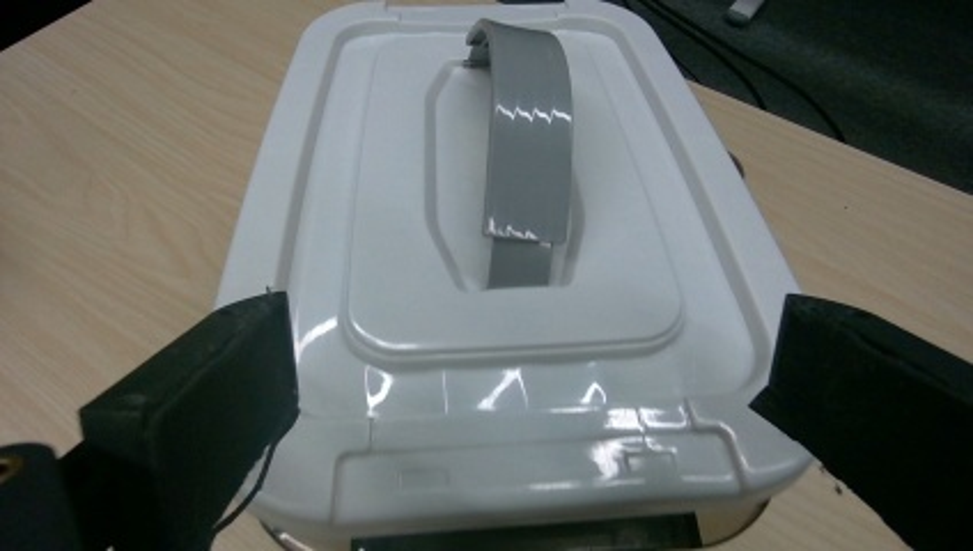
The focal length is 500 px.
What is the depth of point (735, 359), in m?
0.168
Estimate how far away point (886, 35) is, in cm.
140.6
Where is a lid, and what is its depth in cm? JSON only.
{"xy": [531, 400], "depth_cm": 15.7}
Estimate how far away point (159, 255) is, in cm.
32.8
